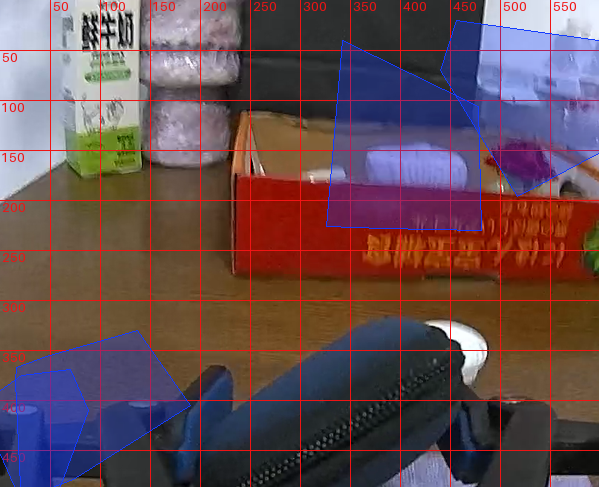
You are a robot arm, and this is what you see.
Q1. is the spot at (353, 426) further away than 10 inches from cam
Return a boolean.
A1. false

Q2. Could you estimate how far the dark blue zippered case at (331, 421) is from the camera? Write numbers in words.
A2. four inches

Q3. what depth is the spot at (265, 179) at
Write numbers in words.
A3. thirteen inches

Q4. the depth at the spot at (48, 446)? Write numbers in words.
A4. four inches

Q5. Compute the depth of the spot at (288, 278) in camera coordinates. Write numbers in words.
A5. fifteen inches

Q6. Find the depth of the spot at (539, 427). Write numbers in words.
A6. four inches

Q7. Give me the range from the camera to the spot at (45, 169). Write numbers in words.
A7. twenty-nine inches

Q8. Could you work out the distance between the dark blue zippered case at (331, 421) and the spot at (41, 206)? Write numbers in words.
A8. seventeen inches

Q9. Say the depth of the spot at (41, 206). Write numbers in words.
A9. eighteen inches

